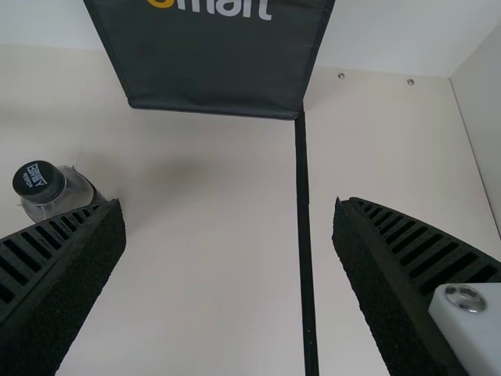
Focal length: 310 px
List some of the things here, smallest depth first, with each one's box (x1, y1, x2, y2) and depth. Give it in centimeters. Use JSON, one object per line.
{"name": "clear bottle with black cap", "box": [13, 161, 104, 222], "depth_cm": 28.4}
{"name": "black fabric storage bin", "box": [84, 0, 334, 119], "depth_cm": 43.0}

